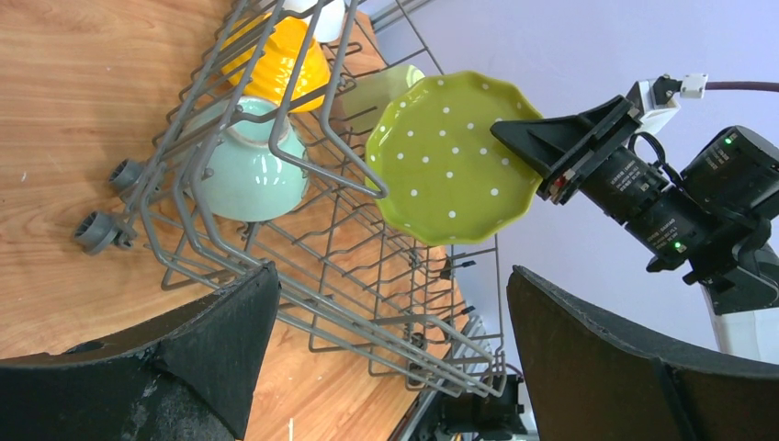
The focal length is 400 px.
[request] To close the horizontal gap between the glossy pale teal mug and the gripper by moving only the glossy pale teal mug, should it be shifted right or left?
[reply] right
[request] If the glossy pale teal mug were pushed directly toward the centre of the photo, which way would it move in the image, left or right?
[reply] right
